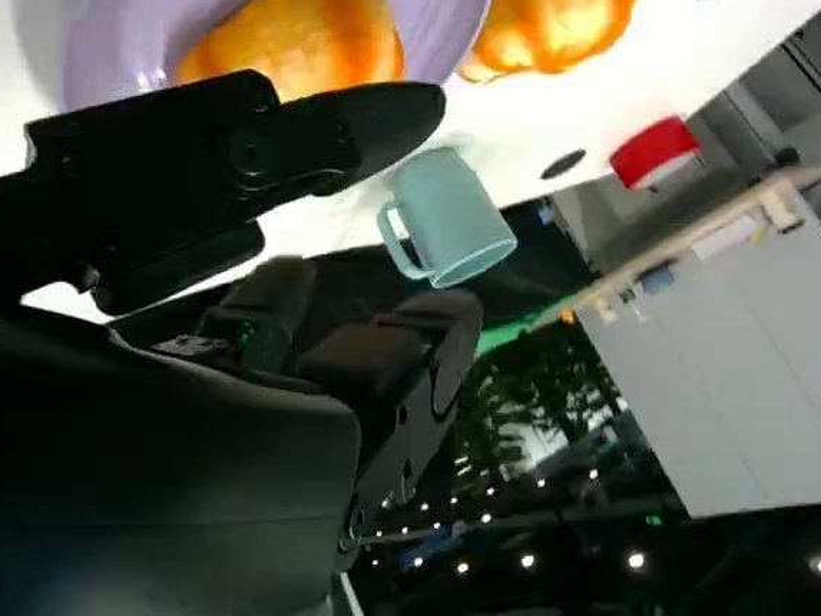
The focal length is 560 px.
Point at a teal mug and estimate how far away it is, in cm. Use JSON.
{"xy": [446, 222], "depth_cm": 43.3}
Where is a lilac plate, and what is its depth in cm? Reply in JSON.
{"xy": [143, 15], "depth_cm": 21.4}
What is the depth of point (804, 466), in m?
2.083
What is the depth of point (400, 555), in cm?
432.6
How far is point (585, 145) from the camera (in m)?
0.617
